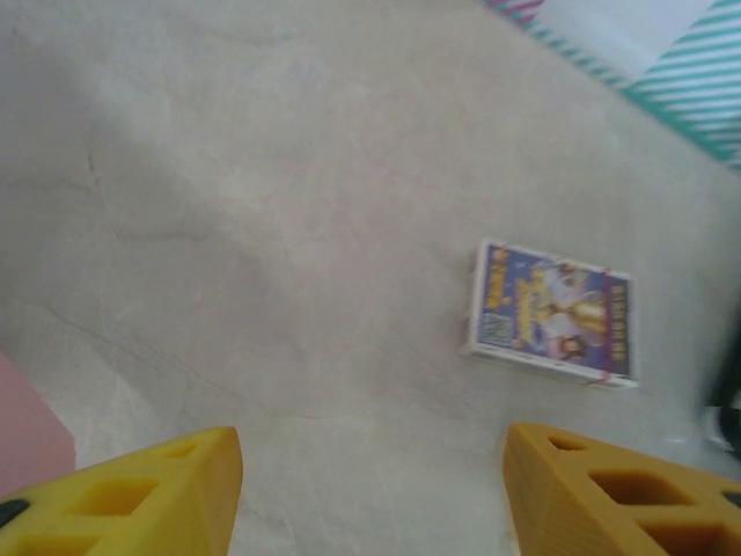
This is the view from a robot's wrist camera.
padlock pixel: No padlock visible
